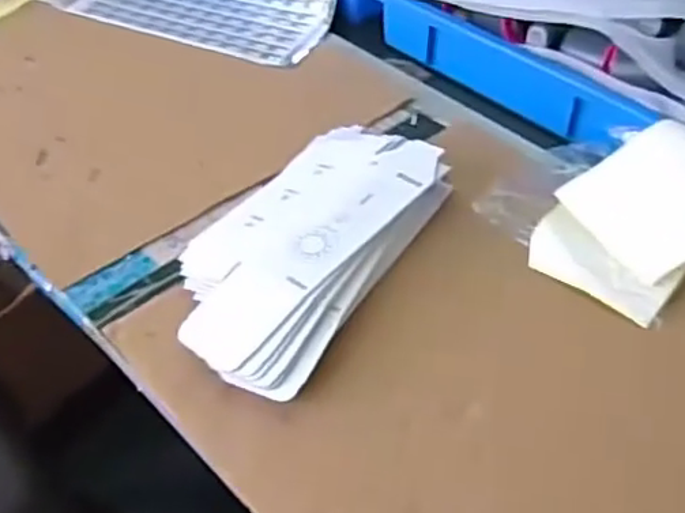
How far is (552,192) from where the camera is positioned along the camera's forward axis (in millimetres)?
686

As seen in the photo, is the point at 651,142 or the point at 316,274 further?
the point at 651,142

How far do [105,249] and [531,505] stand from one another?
0.42m

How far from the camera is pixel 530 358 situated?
586 millimetres

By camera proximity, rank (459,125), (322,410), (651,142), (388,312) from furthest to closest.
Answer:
(459,125) → (651,142) → (388,312) → (322,410)

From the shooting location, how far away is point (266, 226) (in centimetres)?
63.1

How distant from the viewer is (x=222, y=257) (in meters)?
0.61

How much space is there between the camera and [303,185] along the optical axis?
66.7 centimetres

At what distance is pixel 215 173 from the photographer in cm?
74.5

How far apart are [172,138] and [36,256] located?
0.583 feet

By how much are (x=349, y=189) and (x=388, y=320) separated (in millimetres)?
122

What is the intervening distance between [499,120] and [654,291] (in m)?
0.28

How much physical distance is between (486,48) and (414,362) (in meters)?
0.39

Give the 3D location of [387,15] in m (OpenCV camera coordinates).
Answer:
(0.051, -0.272, 0.885)

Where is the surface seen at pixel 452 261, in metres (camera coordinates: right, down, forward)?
(0.091, 0.005, 0.650)

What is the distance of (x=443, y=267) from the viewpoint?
0.65m

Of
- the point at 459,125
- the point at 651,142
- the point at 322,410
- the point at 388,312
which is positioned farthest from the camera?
the point at 459,125

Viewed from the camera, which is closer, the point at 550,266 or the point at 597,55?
the point at 550,266

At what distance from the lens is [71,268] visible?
0.69 meters

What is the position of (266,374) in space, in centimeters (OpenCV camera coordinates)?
(-5.3, 8.3, 54.6)

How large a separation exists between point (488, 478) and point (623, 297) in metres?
0.20

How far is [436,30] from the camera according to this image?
0.85m

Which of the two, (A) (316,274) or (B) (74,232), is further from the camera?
(B) (74,232)
